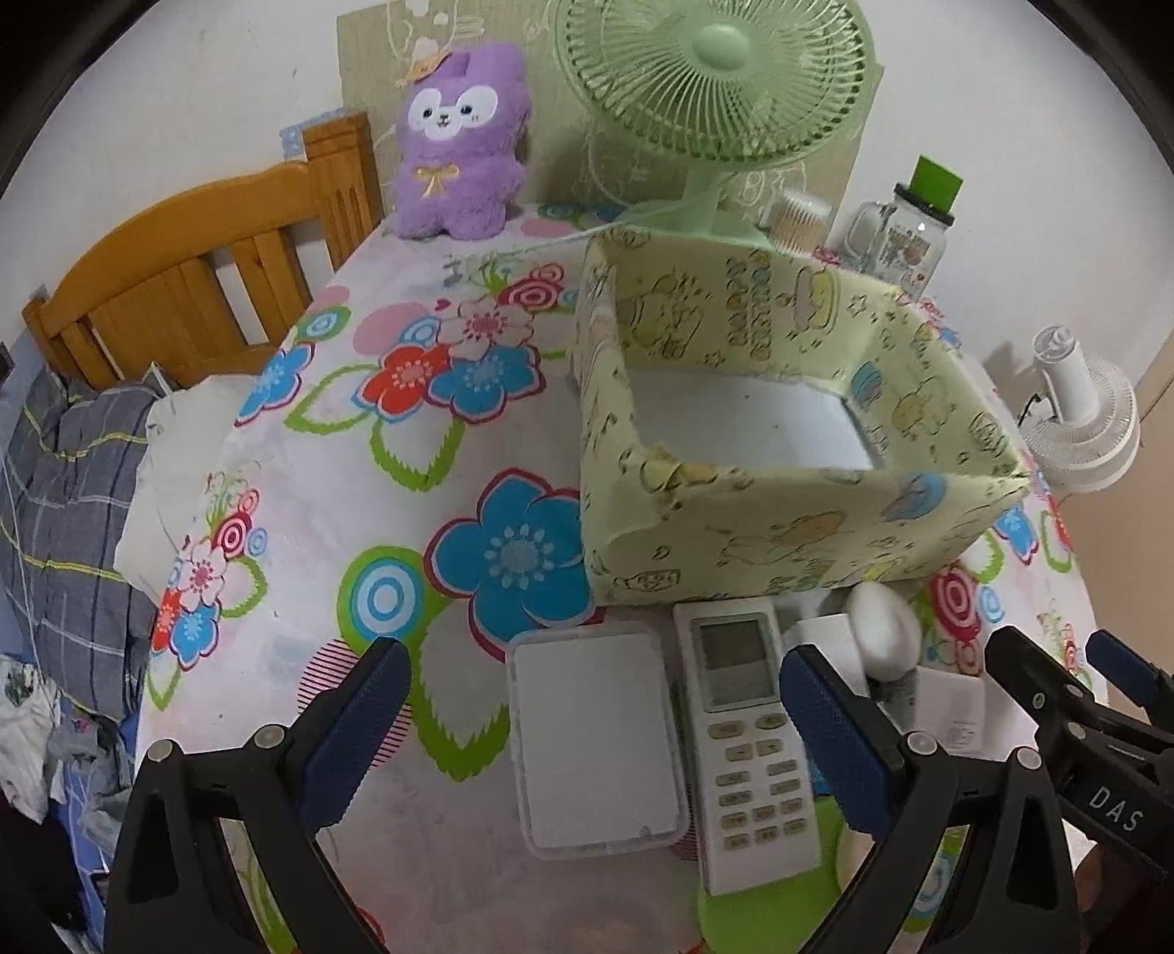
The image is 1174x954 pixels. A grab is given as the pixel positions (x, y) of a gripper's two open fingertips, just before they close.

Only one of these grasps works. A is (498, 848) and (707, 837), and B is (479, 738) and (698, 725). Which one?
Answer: B

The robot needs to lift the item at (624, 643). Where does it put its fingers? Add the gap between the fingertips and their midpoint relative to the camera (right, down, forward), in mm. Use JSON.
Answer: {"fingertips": [[487, 748], [691, 728]], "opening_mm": 81, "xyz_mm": [0, 88, 159]}

